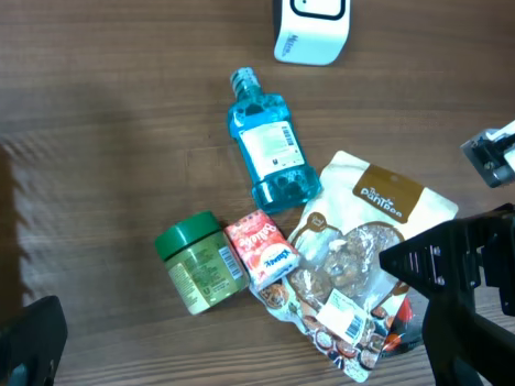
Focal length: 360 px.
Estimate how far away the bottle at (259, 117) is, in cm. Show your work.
Physical size ≈ 17.5 cm
Edges: (241, 68), (292, 206)
Size in pixels = √((292 - 241)² + (206 - 68)²) = 147 px
Distance = focal length × physical size / size in pixels = 360 × 17.5 / 147 = 42.9 cm
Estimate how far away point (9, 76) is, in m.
0.405
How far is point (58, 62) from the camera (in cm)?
42.2
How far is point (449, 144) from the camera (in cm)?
49.9
